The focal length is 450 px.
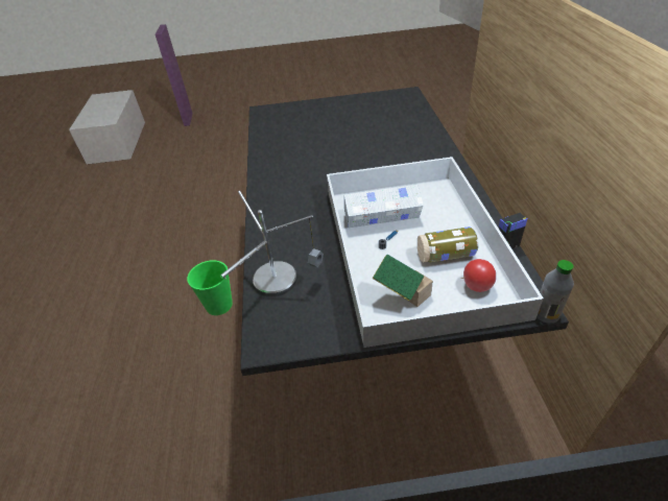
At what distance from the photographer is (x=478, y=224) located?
50.40 inches

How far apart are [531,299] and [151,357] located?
5.502 feet

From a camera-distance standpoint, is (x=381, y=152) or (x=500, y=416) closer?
(x=381, y=152)

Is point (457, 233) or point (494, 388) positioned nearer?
point (457, 233)

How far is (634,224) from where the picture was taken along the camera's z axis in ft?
3.738

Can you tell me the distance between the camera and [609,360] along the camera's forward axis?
51.81 inches

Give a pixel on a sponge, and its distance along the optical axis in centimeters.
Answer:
(398,277), 105.5 centimeters

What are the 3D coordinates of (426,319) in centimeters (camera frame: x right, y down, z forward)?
(20.0, 15.0, 98.2)

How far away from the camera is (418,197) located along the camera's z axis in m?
1.281

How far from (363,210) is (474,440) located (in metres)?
1.006

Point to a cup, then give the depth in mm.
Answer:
(215, 294), 1002 mm

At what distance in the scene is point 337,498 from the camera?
60.4 centimetres

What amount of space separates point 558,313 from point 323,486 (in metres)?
1.047

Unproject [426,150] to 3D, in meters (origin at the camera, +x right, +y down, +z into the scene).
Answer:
(0.328, -0.354, 1.608)

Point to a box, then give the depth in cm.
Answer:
[513,229], 116.0 cm

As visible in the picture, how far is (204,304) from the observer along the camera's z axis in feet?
3.384

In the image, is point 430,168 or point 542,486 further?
point 430,168

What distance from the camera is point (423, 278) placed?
3.467 ft

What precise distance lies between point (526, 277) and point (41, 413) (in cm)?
194.9

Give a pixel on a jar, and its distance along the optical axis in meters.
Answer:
(447,244), 1.145 meters

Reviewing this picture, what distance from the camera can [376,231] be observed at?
1.304 meters
